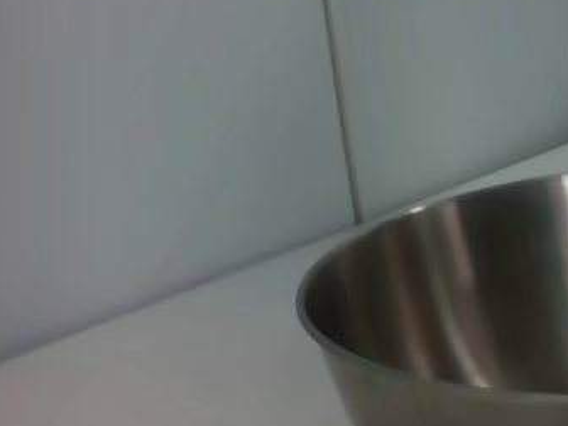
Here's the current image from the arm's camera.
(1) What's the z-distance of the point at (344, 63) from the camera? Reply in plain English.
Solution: The distance between the lens and the point at (344, 63) is 76.2 cm.
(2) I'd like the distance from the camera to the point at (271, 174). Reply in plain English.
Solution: The distance from the camera to the point at (271, 174) is 72.9 cm.
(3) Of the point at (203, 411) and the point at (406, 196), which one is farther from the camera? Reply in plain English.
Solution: As for the point at (406, 196) and the point at (203, 411), the farther away is the point at (406, 196).
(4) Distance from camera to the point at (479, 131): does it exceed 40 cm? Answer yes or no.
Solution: yes
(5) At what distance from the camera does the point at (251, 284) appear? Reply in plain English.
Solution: The distance between the lens and the point at (251, 284) is 66.6 cm.
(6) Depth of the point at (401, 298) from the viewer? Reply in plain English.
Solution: The point at (401, 298) appears at a camera distance of 39.0 cm.
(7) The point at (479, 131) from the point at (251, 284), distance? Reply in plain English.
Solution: From the point at (479, 131) to the point at (251, 284) it is 30.3 cm.
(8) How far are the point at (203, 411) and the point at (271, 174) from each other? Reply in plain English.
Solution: The direct distance between the point at (203, 411) and the point at (271, 174) works out to 27.4 cm.
